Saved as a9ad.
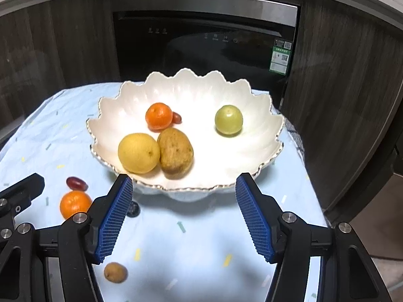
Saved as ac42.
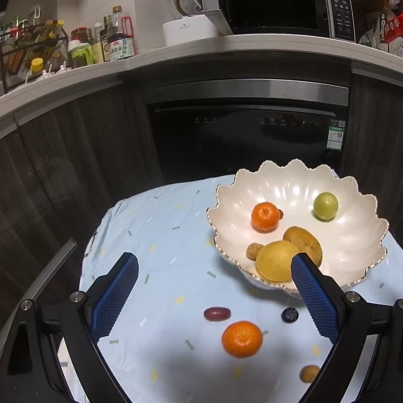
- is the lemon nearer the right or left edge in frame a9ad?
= left
